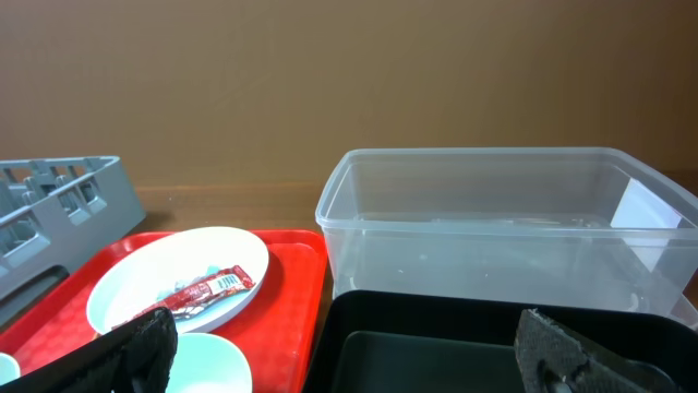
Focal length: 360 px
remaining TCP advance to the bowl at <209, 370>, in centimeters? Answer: I'd say 11.3 cm.
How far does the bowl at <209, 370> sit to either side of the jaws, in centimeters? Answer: It's 10.2 cm to the left.
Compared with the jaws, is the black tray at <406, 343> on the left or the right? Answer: Right.
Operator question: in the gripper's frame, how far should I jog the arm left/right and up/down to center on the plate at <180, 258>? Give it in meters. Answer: To line the gripper up with the plate at <180, 258> in its own frame, it should move 0.205 m to the left and 0.179 m down.
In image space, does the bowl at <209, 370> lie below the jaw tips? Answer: Yes.
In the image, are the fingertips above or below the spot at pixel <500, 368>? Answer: The fingertips appear above the spot at pixel <500, 368> in the image.
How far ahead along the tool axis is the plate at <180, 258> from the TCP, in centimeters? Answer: 28.9 cm more.
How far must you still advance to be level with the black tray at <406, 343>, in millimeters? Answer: About 153 mm.
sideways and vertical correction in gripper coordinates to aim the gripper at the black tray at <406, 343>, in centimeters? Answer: It's 5.1 cm to the right and 17.1 cm down in the gripper's frame.
